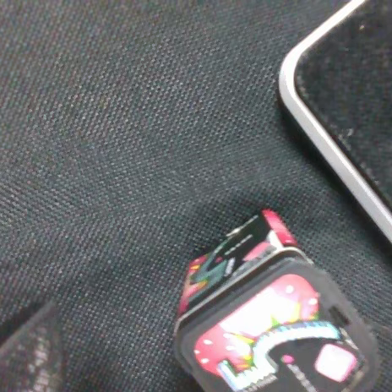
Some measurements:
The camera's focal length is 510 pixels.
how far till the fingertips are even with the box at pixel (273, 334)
About 0.2 inches, forward only.

